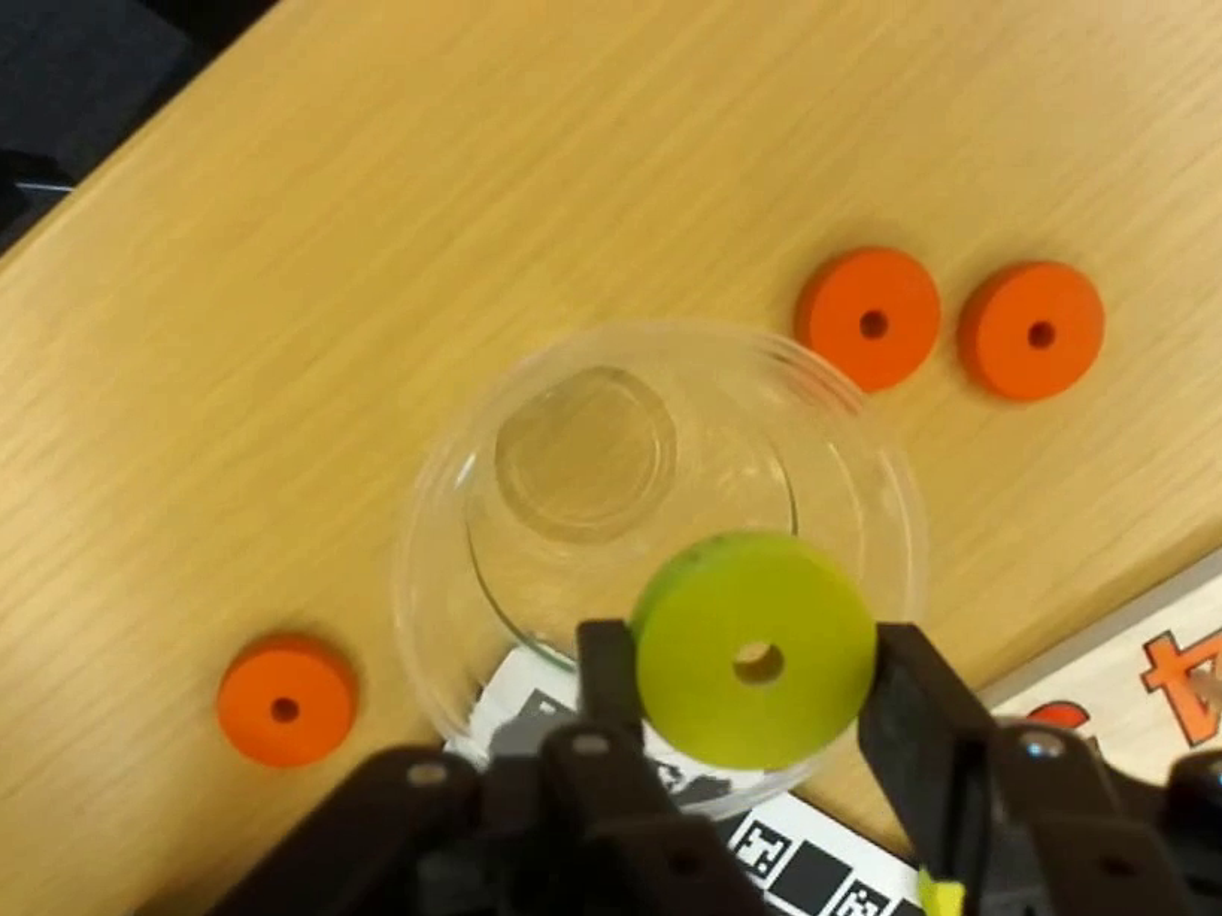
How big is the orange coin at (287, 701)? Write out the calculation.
True size: about 3.7 cm
Opposite edges: (227, 671), (348, 731)
Apparent size = sqrt((348 - 227)^2 + (731 - 671)^2) = 135 px
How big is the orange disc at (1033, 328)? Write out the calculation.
True size: about 3.7 cm
Opposite edges: (987, 386), (1079, 272)
Apparent size = sqrt((1079 - 987)^2 + (386 - 272)^2) = 146 px
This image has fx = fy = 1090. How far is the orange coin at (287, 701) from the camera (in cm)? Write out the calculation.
Distance = focal length * true size / apparent size = 1090 * 3.7 / 135 = 29.9 cm
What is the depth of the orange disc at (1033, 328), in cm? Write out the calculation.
Distance = focal length * true size / apparent size = 1090 * 3.7 / 146 = 27.6 cm
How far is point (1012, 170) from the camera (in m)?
0.28
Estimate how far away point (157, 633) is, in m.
0.30
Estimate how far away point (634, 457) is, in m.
0.30
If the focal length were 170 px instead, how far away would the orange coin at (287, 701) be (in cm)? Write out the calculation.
Distance = focal length * true size / apparent size = 170 * 3.7 / 135 = 4.7 cm
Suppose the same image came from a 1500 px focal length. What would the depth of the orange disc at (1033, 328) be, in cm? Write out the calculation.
Distance = focal length * true size / apparent size = 1500 * 3.7 / 146 = 38.0 cm
